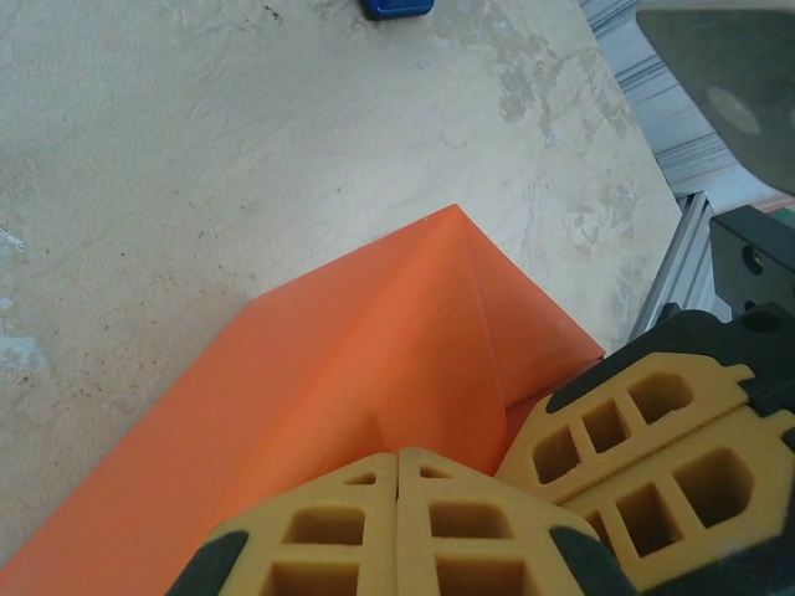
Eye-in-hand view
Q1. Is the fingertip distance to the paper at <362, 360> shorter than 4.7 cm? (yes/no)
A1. yes

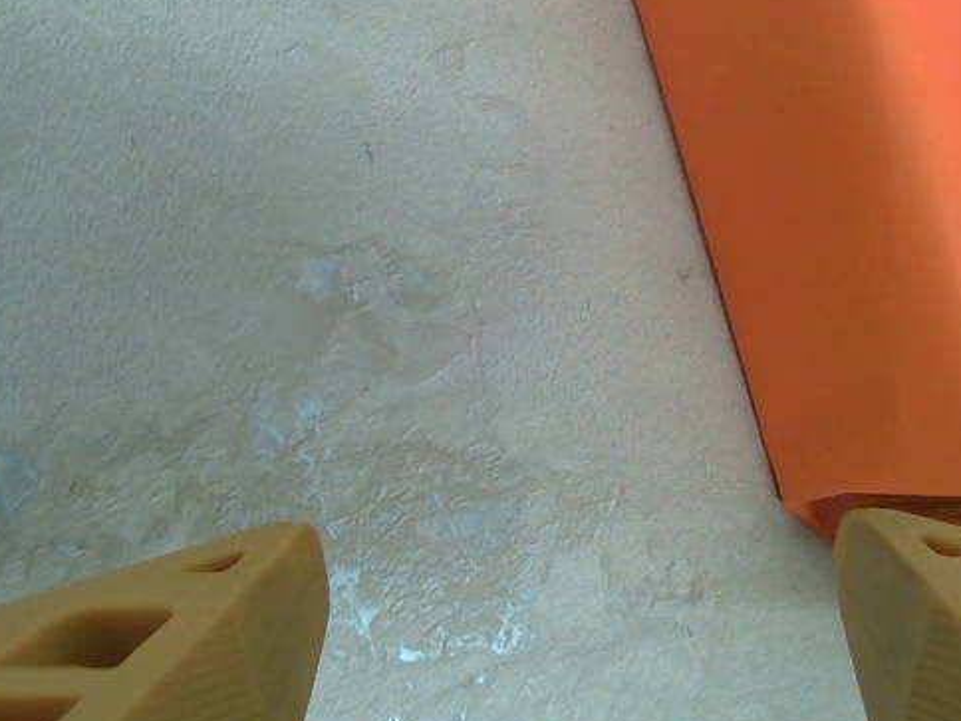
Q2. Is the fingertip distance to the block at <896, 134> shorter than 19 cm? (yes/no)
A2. yes

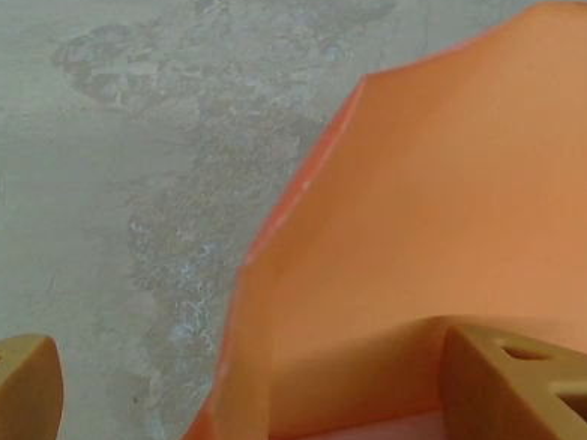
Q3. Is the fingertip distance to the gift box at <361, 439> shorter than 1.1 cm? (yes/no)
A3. no

